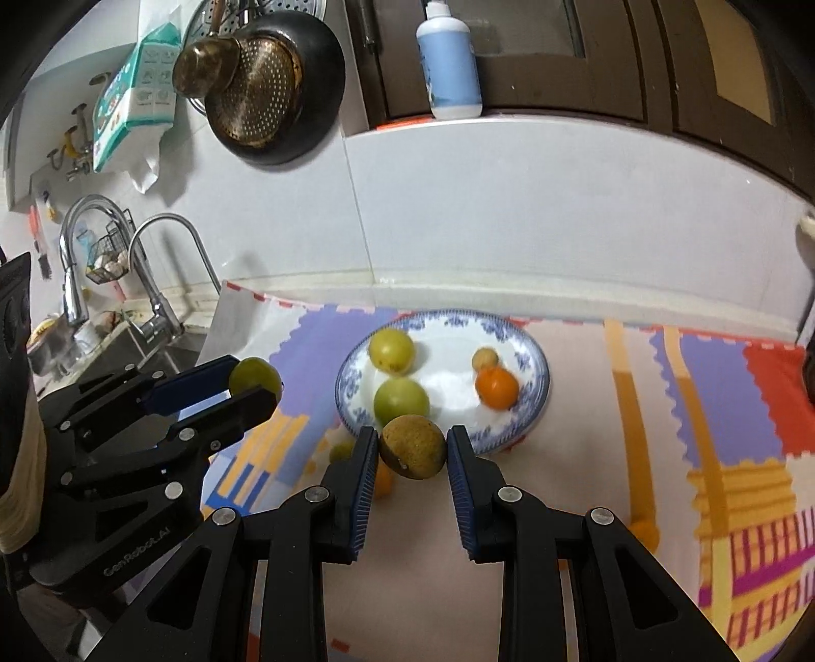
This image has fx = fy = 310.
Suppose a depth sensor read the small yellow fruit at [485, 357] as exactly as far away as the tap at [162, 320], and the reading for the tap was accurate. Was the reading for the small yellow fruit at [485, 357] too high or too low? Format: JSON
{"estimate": "too high"}
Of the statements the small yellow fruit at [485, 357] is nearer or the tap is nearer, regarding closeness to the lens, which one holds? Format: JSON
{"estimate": "the small yellow fruit is nearer"}
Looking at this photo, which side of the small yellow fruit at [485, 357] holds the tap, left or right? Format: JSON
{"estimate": "left"}
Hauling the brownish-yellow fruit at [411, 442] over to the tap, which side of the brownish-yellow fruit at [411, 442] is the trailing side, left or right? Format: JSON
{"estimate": "right"}
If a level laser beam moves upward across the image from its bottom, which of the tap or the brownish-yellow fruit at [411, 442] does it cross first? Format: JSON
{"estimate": "the brownish-yellow fruit"}
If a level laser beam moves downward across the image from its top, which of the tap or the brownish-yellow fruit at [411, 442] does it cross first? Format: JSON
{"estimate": "the tap"}
